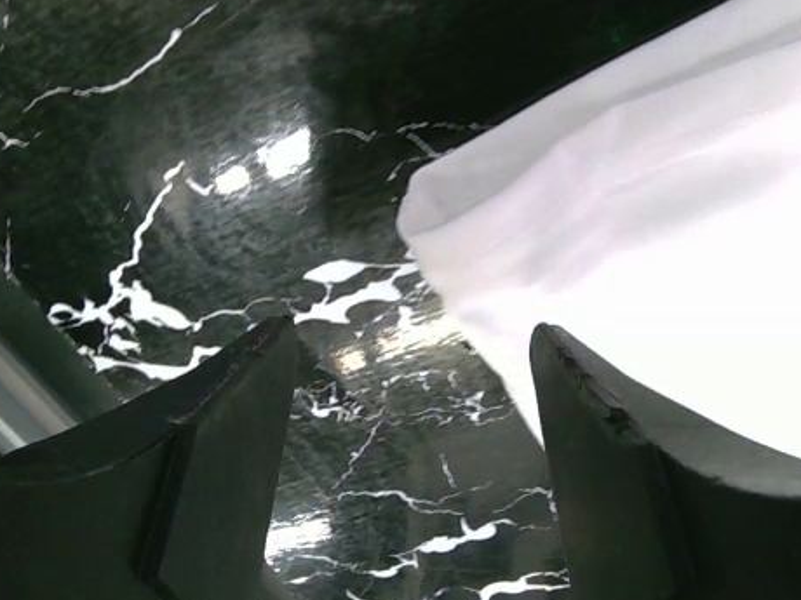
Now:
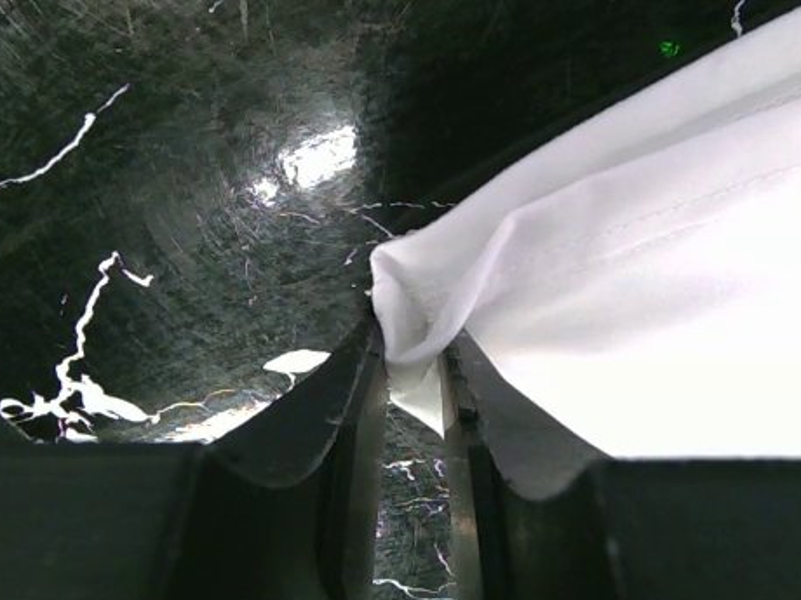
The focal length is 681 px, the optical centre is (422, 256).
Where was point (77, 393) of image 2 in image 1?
[126, 300]
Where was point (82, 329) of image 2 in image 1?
[140, 236]
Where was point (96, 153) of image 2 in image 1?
[176, 68]
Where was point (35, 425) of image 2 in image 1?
[82, 331]
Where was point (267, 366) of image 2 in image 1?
[307, 275]
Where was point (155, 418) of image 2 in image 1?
[197, 325]
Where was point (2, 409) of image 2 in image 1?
[52, 314]
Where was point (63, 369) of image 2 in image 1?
[116, 275]
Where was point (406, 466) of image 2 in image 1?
[423, 377]
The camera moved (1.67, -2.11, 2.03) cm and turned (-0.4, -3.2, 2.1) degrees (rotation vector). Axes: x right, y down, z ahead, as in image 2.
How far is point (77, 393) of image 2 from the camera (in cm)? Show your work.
Same point in image 1: (126, 300)
Lens distortion: small
Corrected for the turn = (126, 300) rotated by (0.4, 3.2, -2.1) degrees = (172, 304)
Parallax in x = 172 - 77 = 95 px
Pixels from centre = 172 - 422 = -250 px
Depth = (focal length * move right - pixels from centre * move ahead) / parallax = (681 * 1.67 - (-250) * 2.03) / 95 = (1137.27 - (-507.5)) / 95 = 1644.77 / 95 = 17.3 cm
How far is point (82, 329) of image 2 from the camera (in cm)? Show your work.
Same point in image 1: (140, 236)
Lens distortion: small
Corrected for the turn = (140, 236) rotated by (0.4, 3.2, -2.1) degrees = (183, 241)
Parallax in x = 183 - 82 = 101 px
Pixels from centre = 183 - 422 = -239 px
Depth = (focal length * move right - pixels from centre * move ahead) / parallax = (681 * 1.67 - (-239) * 2.03) / 101 = (1137.27 - (-485.17)) / 101 = 1622.44 / 101 = 16.1 cm
